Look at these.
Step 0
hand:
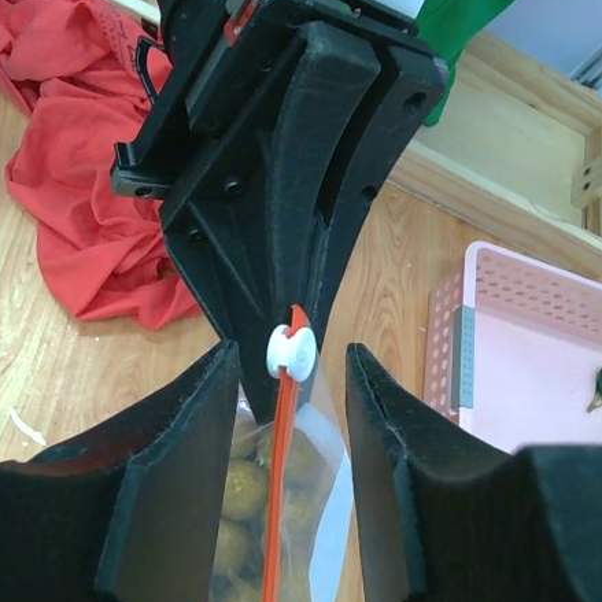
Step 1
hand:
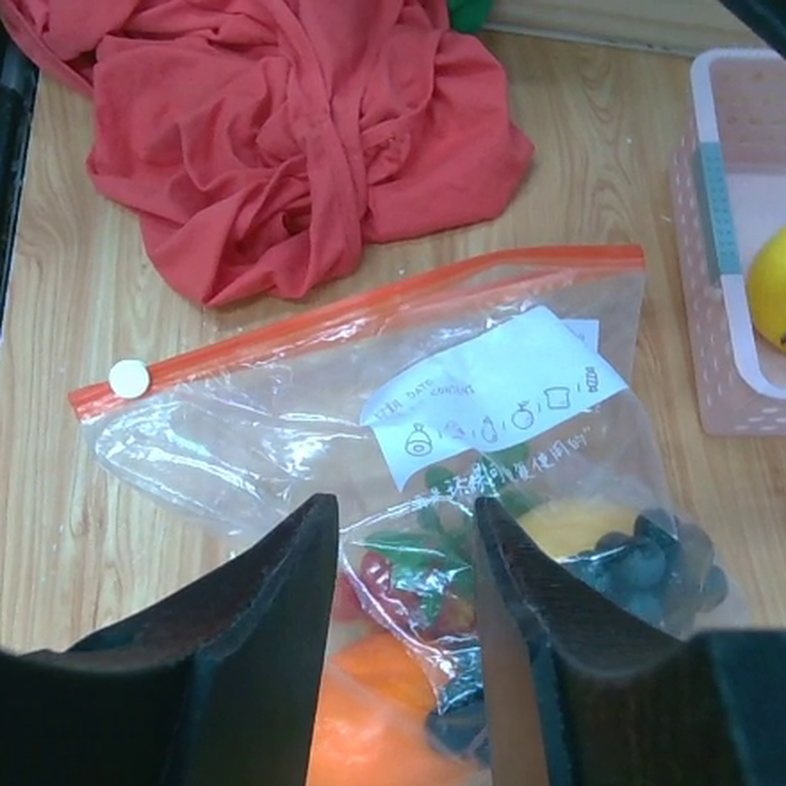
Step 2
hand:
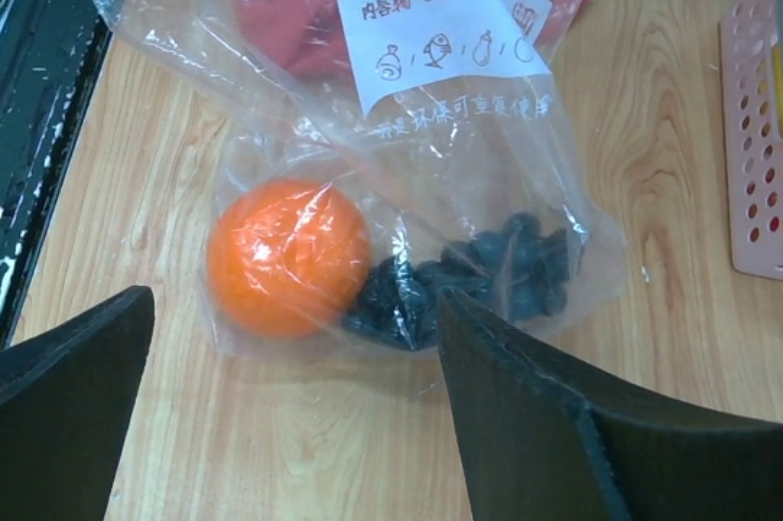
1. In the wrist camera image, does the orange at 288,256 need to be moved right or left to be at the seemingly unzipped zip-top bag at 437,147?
Right
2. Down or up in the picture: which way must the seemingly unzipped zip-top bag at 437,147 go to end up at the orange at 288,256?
Down
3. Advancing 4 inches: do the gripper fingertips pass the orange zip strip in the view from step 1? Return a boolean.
False
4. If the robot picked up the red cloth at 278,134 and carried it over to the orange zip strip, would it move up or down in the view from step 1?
Down
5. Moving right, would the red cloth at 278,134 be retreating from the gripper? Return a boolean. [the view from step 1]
False
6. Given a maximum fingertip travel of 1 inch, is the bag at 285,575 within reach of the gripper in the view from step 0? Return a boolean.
False
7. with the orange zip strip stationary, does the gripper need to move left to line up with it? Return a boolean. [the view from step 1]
True
